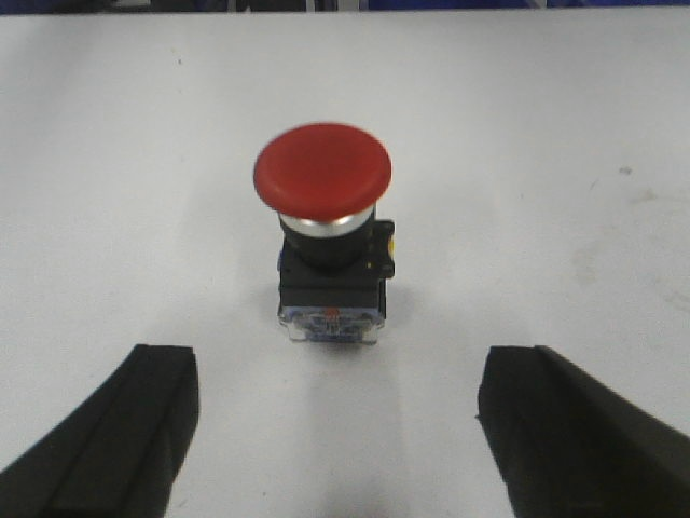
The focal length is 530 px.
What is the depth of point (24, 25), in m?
0.366
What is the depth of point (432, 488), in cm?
16.0
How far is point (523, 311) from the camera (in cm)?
19.9
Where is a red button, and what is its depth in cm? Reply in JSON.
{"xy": [321, 172], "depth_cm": 14.0}
